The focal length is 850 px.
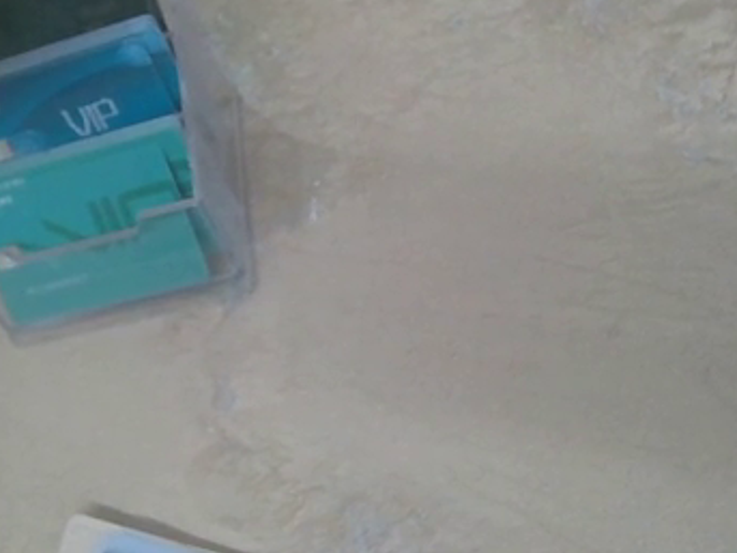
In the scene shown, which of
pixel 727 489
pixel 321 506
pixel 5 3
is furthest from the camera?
pixel 5 3

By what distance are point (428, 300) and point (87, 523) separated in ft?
0.481

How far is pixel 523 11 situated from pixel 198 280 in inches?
6.58

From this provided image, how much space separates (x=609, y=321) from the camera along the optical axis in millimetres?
286

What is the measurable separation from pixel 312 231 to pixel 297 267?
0.051 ft

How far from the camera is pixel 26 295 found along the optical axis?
1.051ft

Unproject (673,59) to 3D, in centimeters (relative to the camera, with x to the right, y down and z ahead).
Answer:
(11.2, -8.0, 31.7)

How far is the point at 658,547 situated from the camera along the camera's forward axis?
10.13 inches

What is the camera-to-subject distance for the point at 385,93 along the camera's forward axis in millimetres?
342

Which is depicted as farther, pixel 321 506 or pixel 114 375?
pixel 114 375

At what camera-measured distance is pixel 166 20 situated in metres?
0.306

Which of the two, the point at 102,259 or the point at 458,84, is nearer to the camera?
the point at 102,259

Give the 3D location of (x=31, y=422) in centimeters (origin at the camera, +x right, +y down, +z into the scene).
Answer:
(-13.2, 5.7, 32.3)

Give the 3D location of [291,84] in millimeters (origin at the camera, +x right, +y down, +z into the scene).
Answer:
(-33, -81, 355)

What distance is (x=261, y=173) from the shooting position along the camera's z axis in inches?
13.46

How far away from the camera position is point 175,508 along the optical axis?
298mm

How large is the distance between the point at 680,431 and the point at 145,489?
18.2 centimetres

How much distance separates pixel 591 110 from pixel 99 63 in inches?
7.14

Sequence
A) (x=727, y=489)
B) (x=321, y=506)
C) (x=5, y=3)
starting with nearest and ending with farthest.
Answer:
(x=727, y=489), (x=321, y=506), (x=5, y=3)

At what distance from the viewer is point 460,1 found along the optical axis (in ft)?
1.149

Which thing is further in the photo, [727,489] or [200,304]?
[200,304]

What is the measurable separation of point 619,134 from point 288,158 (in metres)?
0.127

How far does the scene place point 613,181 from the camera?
0.998 feet
